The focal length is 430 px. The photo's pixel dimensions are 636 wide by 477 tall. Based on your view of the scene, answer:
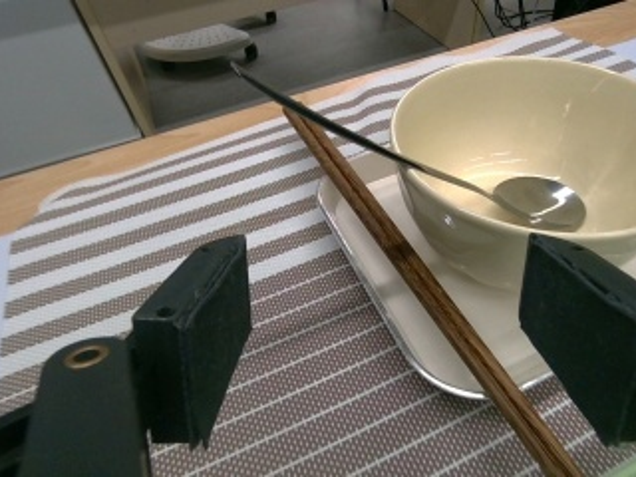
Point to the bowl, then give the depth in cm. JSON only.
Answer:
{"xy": [559, 161], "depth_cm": 21.8}

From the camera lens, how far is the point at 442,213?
0.502 ft

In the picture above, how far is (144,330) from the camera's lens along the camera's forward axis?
7.0cm

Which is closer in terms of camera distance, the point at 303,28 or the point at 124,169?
the point at 124,169

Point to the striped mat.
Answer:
(255, 247)

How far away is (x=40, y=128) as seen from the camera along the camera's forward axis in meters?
1.193

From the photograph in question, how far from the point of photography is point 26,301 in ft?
0.755

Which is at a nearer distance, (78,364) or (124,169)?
(78,364)

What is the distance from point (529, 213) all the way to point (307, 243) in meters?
0.114

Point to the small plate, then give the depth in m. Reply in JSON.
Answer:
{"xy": [388, 289], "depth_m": 0.204}

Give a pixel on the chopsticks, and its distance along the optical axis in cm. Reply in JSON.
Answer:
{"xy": [418, 279], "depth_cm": 18.0}

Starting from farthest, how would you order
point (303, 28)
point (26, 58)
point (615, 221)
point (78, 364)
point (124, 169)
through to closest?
point (303, 28) > point (26, 58) > point (124, 169) > point (615, 221) > point (78, 364)

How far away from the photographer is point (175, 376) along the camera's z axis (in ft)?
0.235

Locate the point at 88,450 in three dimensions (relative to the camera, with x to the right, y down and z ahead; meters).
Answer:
(-0.027, 0.025, 0.051)

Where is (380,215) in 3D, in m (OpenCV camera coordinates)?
(0.030, -0.011, 0.202)

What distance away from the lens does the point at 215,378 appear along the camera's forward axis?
8.2cm

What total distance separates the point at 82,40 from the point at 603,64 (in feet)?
3.815

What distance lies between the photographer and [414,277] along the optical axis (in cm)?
18.1

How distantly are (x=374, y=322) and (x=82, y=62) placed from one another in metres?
1.214

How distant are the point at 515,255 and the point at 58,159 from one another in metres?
1.400

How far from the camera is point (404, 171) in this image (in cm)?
16.1
